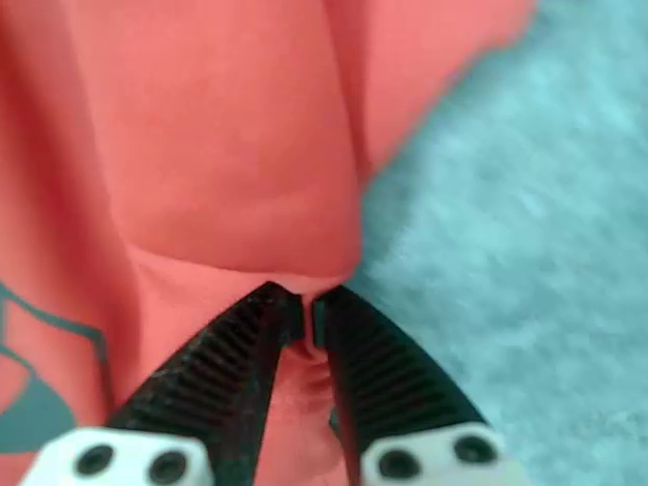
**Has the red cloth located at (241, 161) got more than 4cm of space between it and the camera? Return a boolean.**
True

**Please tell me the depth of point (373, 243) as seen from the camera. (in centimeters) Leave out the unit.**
11.4

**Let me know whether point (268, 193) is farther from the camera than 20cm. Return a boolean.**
False

